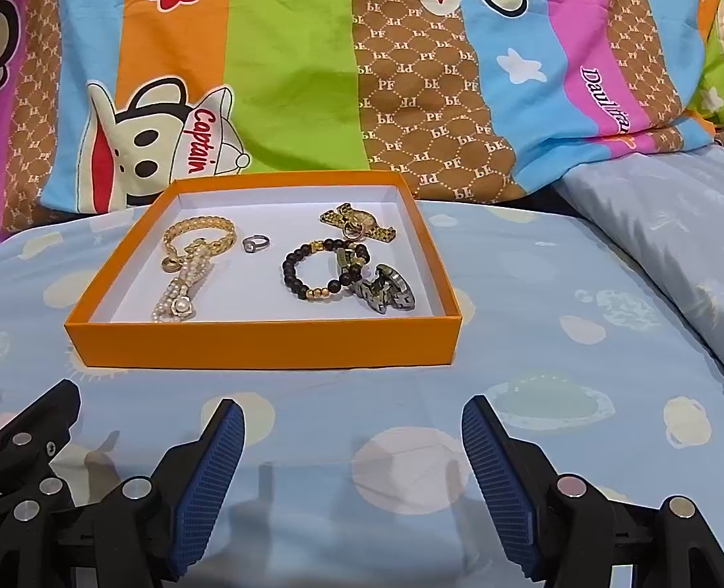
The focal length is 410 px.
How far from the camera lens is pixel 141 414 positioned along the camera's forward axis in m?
0.170

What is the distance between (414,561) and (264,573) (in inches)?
2.11

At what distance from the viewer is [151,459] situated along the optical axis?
0.151 metres

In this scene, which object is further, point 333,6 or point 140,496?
point 333,6

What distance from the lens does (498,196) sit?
14.57 inches

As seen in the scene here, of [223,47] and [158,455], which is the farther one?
[223,47]

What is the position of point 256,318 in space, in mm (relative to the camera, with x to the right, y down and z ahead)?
(-61, 14, 233)

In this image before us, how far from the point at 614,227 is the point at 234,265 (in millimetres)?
311

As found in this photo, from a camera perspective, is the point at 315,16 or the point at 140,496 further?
the point at 315,16

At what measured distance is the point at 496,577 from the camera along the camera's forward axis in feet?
0.376

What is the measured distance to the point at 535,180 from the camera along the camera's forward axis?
0.370 meters

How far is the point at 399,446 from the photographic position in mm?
163

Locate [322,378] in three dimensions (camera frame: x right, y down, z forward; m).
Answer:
(-0.019, 0.041, 0.194)

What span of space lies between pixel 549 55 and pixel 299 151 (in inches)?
13.77

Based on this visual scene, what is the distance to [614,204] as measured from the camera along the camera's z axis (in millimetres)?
304

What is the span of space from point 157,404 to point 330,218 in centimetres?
20.3

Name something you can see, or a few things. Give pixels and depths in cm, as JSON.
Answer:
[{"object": "orange box", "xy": [258, 347], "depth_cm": 18.7}]

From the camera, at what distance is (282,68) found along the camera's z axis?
38.8 centimetres
